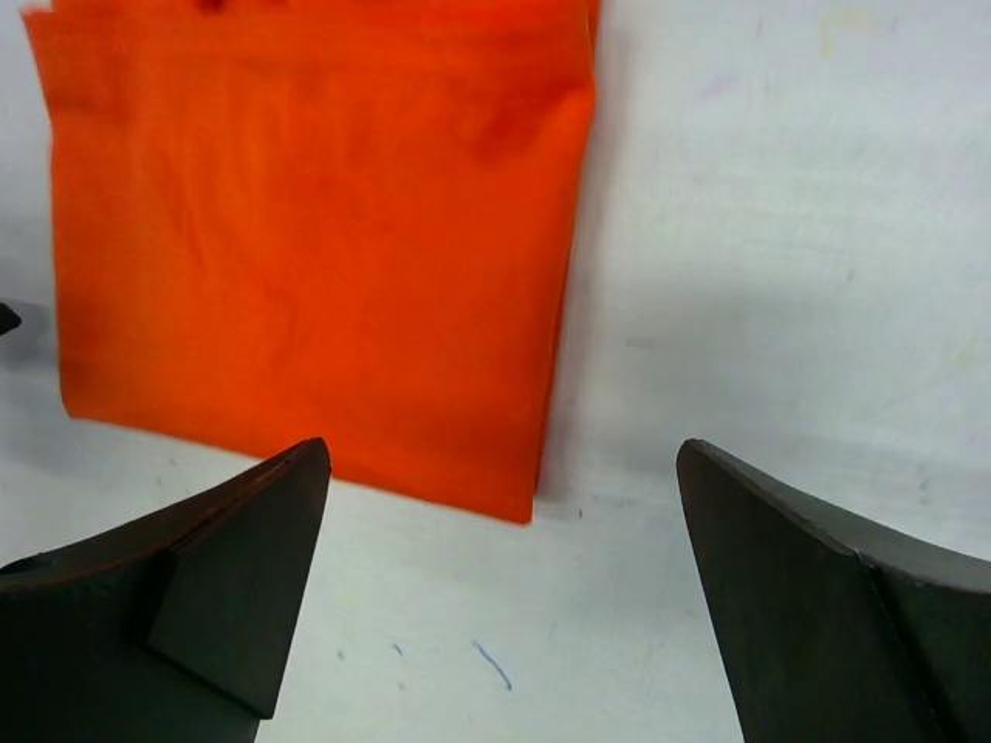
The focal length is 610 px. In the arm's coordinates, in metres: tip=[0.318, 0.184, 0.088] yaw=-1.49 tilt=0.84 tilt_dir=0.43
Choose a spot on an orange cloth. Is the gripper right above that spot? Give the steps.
Orange cloth: pixel (315, 205)
Where the gripper would land: (579, 411)
Gap right in the picture ≈ -0.102 m
Gap up in the picture ≈ 0.077 m
Picture right, in the arm's axes = (cos(yaw), sin(yaw)) = (cos(-1.49), sin(-1.49)) = (0.081, -0.997)
Picture up, in the arm's axes = (-sin(yaw), cos(yaw)) = (0.997, 0.081)
Move = gap right × picture right + gap up × picture up = -0.102 × (0.081, -0.997) + 0.077 × (0.997, 0.081) = (0.069, 0.108) m
New position = tip + move = (0.318, 0.184) + (0.069, 0.108) = (0.387, 0.292) m
Distance to move = √(0.069² + 0.108²) = 0.128 m
Lined up (within 0.02 m)? 0.128 ≥ 0.02, so no
